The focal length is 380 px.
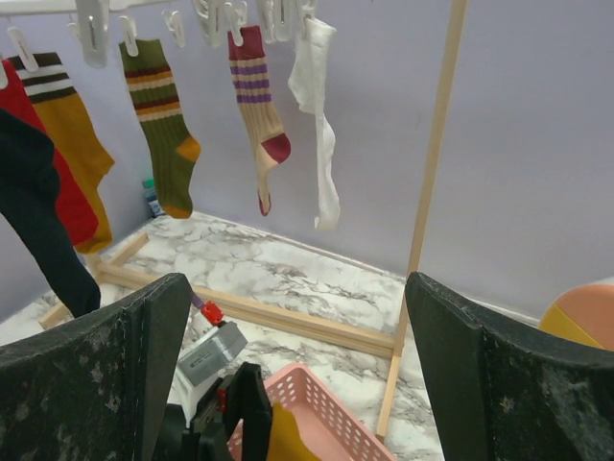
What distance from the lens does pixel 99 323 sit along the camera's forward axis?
0.09 meters

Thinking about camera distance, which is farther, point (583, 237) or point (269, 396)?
point (583, 237)

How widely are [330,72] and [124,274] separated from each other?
53.4 cm

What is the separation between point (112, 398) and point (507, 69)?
531 mm

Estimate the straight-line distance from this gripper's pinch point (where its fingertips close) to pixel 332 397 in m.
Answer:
0.36

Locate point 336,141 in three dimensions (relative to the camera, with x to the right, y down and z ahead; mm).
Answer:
(44, -155, 635)

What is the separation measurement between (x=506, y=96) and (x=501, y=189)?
0.447ft

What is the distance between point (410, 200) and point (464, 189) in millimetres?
91

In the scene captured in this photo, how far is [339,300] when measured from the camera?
2.274 ft

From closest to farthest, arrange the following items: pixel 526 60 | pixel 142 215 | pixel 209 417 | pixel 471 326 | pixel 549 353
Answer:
1. pixel 549 353
2. pixel 471 326
3. pixel 209 417
4. pixel 526 60
5. pixel 142 215

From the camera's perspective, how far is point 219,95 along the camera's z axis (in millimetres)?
709

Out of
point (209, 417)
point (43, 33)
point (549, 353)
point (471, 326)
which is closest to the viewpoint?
point (549, 353)

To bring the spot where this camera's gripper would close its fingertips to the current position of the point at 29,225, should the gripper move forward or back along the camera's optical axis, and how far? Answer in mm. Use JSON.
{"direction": "forward", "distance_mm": 182}

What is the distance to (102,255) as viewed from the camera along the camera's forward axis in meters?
0.82

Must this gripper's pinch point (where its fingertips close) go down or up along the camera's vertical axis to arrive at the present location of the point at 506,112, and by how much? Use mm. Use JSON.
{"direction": "up", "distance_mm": 178}

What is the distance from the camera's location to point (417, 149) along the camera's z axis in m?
0.58

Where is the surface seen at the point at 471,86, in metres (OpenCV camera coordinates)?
(0.212, -0.192, 0.491)

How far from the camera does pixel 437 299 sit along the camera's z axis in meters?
0.11

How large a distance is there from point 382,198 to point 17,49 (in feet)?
1.87

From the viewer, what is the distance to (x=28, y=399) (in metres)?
0.06

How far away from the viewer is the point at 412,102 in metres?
0.54

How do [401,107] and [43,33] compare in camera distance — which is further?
[43,33]

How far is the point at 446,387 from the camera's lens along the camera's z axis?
10.6 cm

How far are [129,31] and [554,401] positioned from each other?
659 millimetres

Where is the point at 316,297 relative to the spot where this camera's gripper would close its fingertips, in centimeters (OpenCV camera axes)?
(1.7, 9.9, 55.3)

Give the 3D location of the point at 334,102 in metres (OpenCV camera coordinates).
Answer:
(0.039, -0.207, 0.595)

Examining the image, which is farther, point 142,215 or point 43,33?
point 142,215
